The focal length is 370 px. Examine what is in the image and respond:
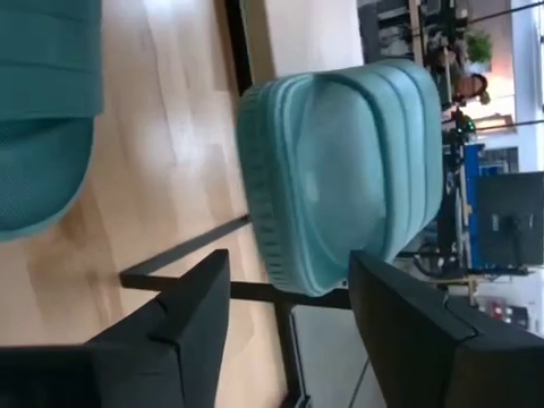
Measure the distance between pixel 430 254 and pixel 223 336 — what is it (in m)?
3.170

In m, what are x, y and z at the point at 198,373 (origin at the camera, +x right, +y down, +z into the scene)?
(-0.013, 0.031, 0.067)

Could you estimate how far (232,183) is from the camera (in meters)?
0.386

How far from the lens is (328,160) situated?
0.443 ft

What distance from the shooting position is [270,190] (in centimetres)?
12.0

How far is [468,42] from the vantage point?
2602mm

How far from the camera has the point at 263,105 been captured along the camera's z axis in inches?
4.59

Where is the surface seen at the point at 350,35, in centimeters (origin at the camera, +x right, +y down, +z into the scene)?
(6.8, -14.7, 32.1)

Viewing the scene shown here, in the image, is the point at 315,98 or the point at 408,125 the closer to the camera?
the point at 315,98

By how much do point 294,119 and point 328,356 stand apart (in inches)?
117.40

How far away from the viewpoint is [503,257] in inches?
107.14

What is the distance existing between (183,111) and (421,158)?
0.726 ft

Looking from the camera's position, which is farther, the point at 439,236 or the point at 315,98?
the point at 439,236

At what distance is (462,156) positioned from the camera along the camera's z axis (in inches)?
115.12

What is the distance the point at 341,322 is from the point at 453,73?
214.6 centimetres

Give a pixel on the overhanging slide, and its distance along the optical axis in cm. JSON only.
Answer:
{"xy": [346, 170], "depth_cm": 13.9}

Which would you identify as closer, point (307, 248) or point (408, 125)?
point (307, 248)

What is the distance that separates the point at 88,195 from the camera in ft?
0.781
